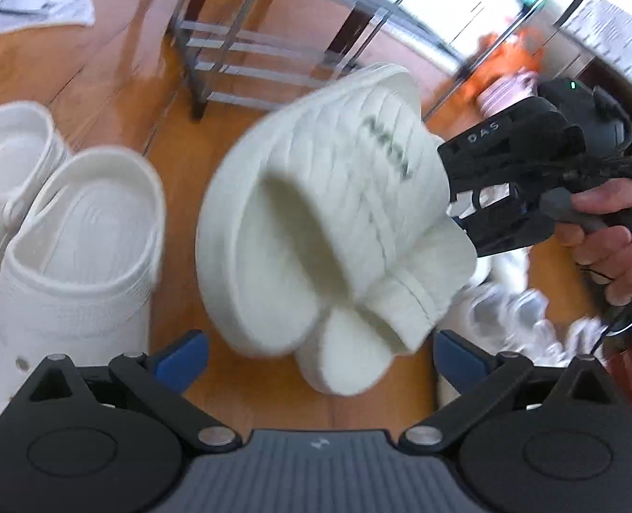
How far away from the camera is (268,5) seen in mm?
821

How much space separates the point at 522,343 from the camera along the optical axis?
1.240 feet

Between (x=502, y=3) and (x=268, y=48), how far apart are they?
1.152 meters

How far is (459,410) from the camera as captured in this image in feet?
0.217

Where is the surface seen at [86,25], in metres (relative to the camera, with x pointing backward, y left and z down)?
(-0.402, 0.386, -0.388)

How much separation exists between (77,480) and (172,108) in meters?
0.457

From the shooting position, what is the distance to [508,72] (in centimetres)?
112.8

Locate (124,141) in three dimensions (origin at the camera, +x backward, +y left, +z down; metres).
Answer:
(-0.340, 0.215, -0.129)

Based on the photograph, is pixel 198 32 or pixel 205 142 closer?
pixel 205 142

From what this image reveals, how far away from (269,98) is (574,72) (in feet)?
4.148

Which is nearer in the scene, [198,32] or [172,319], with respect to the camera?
[172,319]

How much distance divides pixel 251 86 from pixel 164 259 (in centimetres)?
35.8

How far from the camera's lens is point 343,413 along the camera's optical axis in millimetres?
301

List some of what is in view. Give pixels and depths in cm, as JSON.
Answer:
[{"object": "wooden floor", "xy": [93, 82], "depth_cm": 35.5}, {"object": "metal shoe rack", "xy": [267, 39], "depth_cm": 66.8}]

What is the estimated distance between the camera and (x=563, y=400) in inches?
2.39

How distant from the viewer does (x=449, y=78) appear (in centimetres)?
136.4

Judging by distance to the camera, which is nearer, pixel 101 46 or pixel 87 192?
pixel 87 192

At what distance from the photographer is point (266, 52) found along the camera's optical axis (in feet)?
2.043
